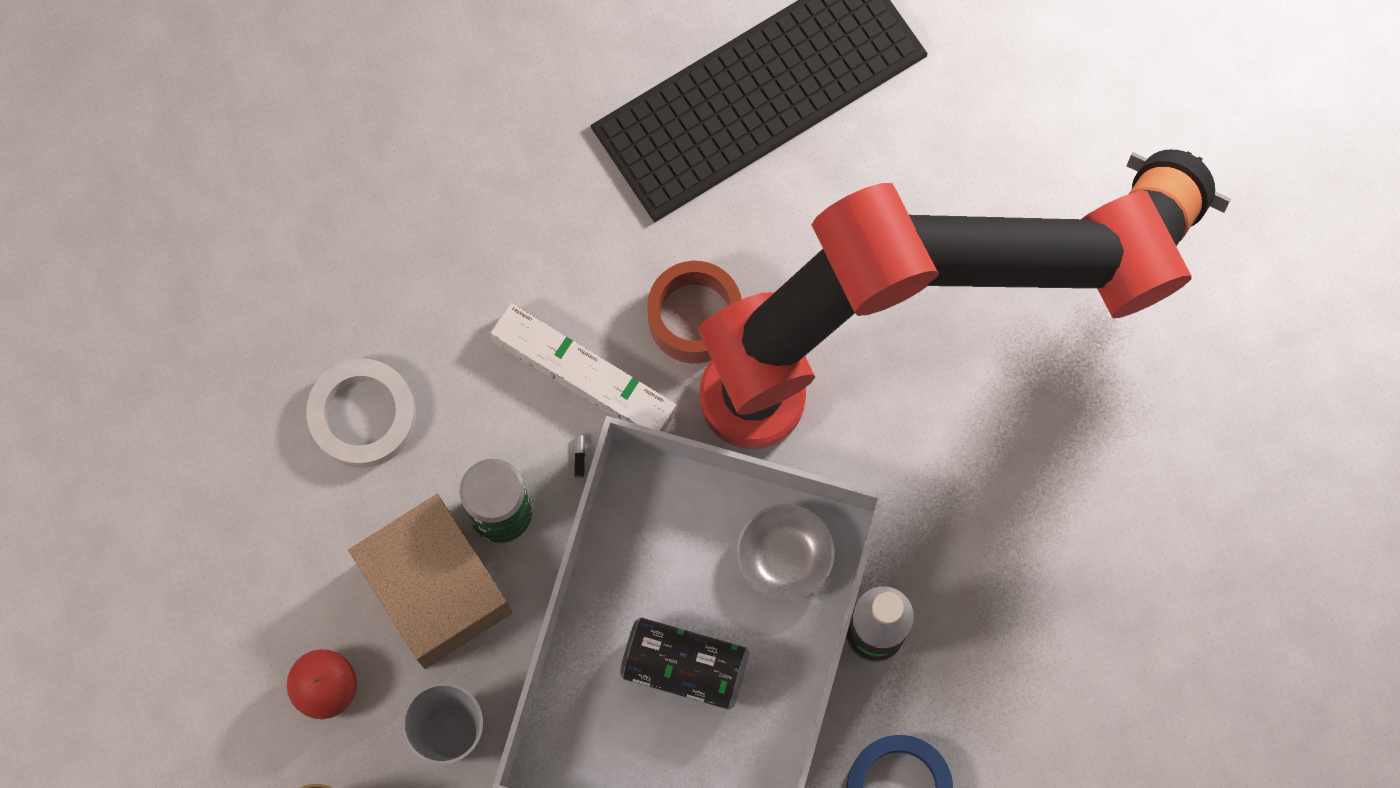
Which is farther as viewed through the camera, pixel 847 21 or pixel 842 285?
pixel 847 21

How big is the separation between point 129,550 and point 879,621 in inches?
31.62

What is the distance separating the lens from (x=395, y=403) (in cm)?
260.4

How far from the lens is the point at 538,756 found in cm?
253.7

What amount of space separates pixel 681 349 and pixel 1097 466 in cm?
46.0

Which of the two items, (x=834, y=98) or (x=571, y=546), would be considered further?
(x=834, y=98)

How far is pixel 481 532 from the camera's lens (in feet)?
8.390

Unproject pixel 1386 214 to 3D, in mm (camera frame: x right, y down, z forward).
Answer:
(749, -196, 2681)

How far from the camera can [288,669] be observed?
8.403 ft

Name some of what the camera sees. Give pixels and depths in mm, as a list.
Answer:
- cup [442,723]: 2544 mm
- battery [579,456]: 2605 mm

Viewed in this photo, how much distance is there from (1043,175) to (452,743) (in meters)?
0.885

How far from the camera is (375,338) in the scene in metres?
2.646

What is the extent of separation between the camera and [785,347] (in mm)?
2370

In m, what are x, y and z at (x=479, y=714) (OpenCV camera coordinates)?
(-0.220, 0.320, 2.454)

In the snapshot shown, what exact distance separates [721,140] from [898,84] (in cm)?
20.9

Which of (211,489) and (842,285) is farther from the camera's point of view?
(211,489)

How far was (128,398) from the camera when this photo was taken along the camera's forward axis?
8.629 feet

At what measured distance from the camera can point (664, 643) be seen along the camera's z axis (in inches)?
98.43
